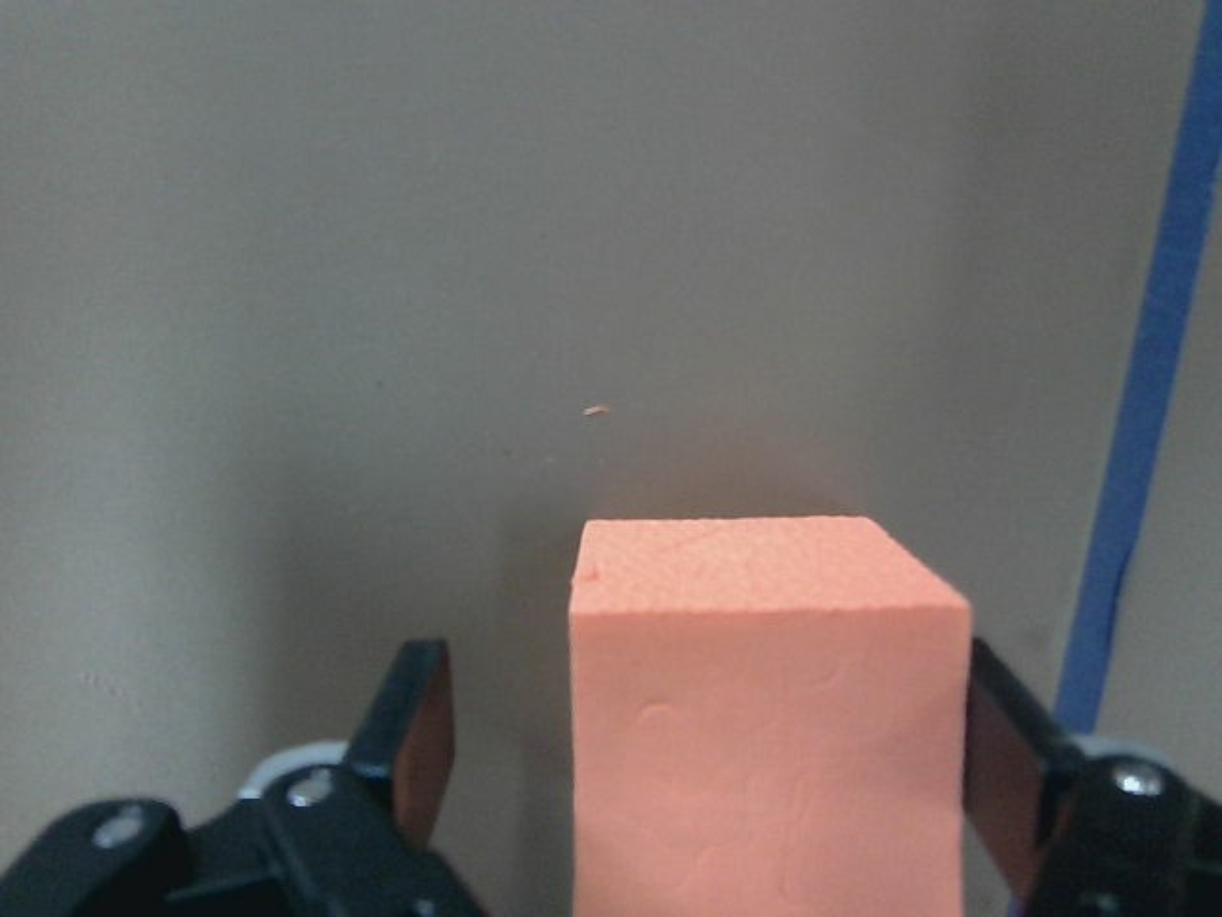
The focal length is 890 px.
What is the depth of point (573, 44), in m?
0.174
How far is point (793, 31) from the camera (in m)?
0.174
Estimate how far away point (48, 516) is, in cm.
18.8
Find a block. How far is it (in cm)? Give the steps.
Location: (770, 667)
Edges: (573, 717), (963, 717)
Span in the image = 963 - 573 = 390 px
Real span ≈ 5.6 cm
Distance = focal length · real span / span in the image = 890 · 5.6 / 390 = 12.8 cm
